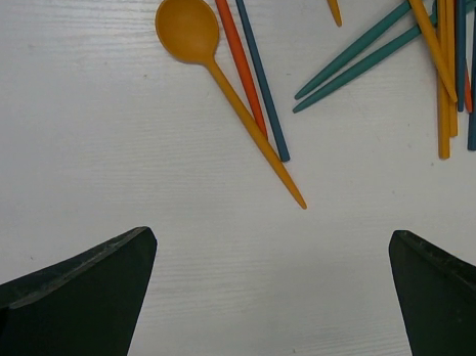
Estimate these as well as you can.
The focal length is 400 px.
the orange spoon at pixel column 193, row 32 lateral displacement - left: 2.3 inches
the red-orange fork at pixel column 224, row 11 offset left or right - left: 1.5 inches
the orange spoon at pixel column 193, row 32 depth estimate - 10.7 inches
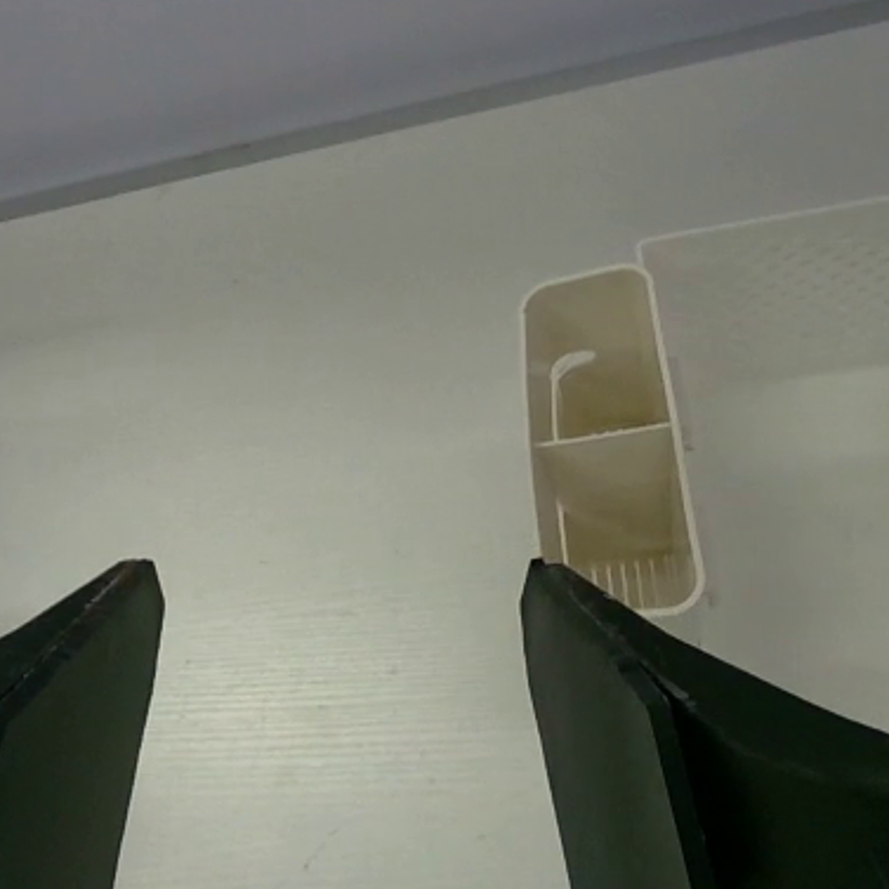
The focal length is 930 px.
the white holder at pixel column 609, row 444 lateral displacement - right: 3.3 inches
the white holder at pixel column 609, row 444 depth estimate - 11.4 inches
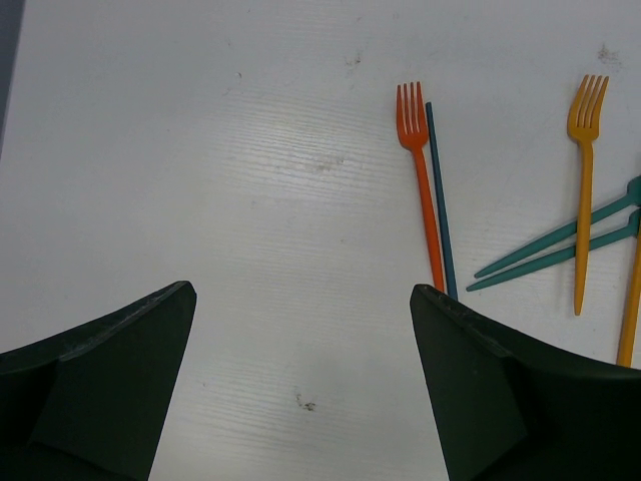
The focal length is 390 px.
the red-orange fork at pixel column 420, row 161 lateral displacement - right: 3.3 inches
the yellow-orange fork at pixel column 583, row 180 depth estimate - 11.4 inches
